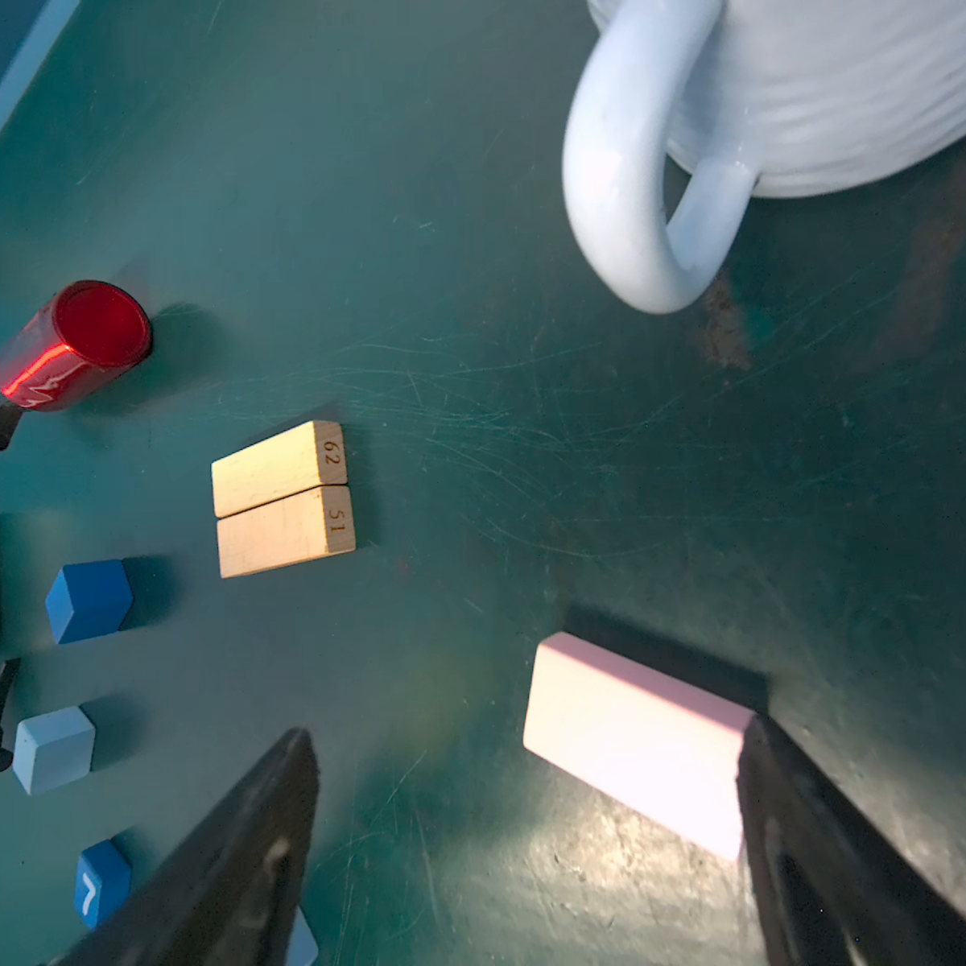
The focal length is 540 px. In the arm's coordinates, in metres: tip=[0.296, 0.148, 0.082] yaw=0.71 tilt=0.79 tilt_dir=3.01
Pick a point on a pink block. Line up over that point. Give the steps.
Pink block: at (637, 745)
Where the gripper would land: (636, 662)
Error right in the image ≈ 0.001 m
Error up in the image ≈ -0.018 m
Image right, in the arm's axes = (cos(yaw), sin(yaw)) = (cos(0.71), sin(0.71)) = (0.758, 0.652)
Image up, in the arm's axes = (-sin(yaw), cos(yaw)) = (-0.652, 0.758)
Move = error right × image right + error up × image up = 0.001 × (0.758, 0.652) + (-0.018) × (-0.652, 0.758) = (0.012, -0.013) m
New position = tip + move = (0.296, 0.148) + (0.012, -0.013) = (0.308, 0.135) m
Length of the move = √(0.012² + (-0.013)²) = 0.018 m
Lined up already (within 0.02 m)? 0.018 < 0.02, so yes
